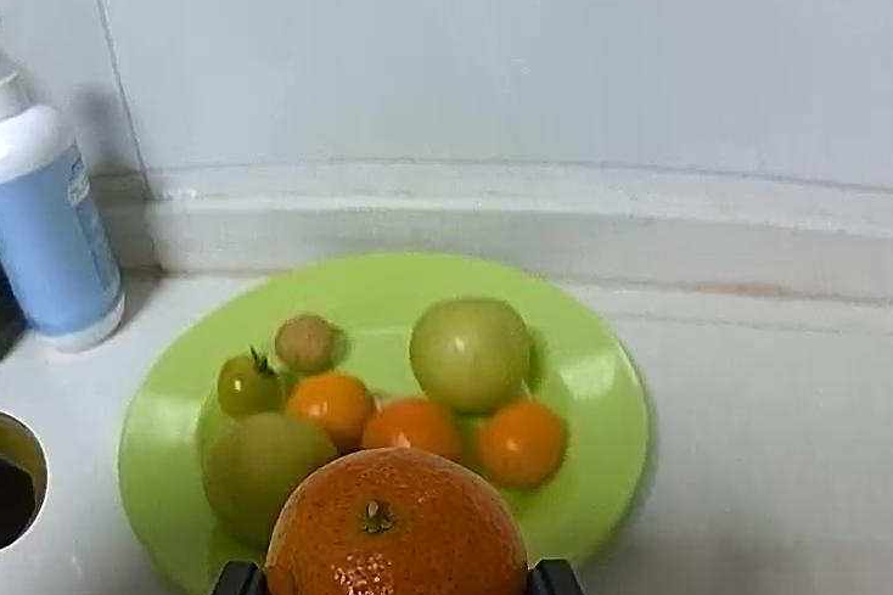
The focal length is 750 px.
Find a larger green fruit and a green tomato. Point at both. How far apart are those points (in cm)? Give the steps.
Larger green fruit: pixel (264, 472), depth ≈ 25.0 cm
Green tomato: pixel (252, 383), depth ≈ 31.5 cm
Difference in the image plane ≈ 3.4 cm
Depth difference = 31.5 - 25.0 = 6.5 cm
Straight-line distance = √(difference in the image plane² + depth difference²) = √(3.4² + 6.5²) = 7.3 cm
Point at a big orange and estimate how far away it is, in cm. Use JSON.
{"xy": [398, 572], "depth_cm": 10.3}
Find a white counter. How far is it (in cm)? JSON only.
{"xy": [871, 576], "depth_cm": 23.9}
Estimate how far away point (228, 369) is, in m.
0.317
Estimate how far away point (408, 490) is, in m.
0.110
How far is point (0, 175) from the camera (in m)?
0.312
